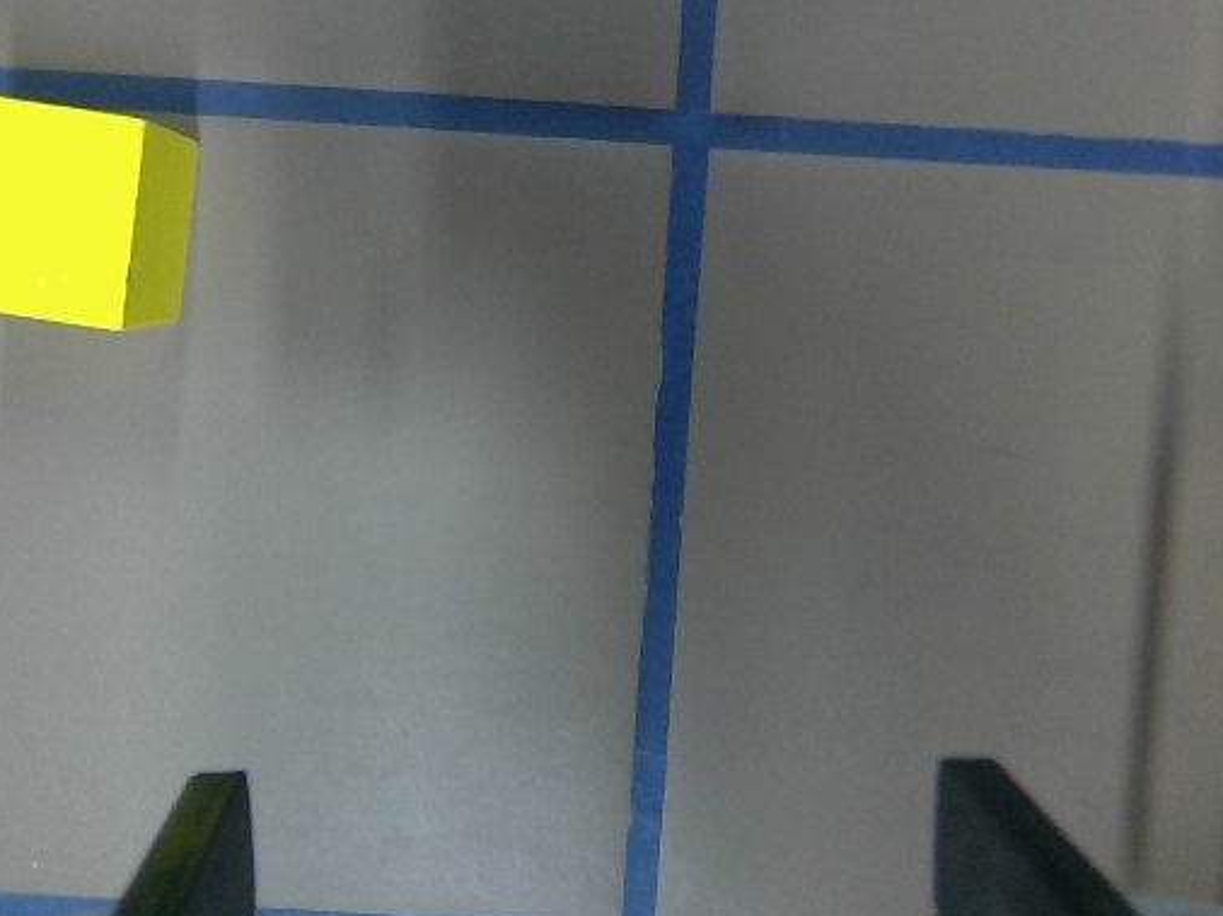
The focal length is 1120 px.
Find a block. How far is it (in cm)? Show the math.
Pixel: (61, 204)
Opposite edges: (43, 320), (73, 110)
Apparent size = √((73 − 43)² + (320 − 110)²) = 212 px
Real size ≈ 5.1 cm
Distance from the camera = focal length × real size ÷ apparent size = 1120 × 5.1 ÷ 212 = 26.9 cm
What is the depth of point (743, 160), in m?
0.32
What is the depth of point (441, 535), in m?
0.33
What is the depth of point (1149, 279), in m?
0.32
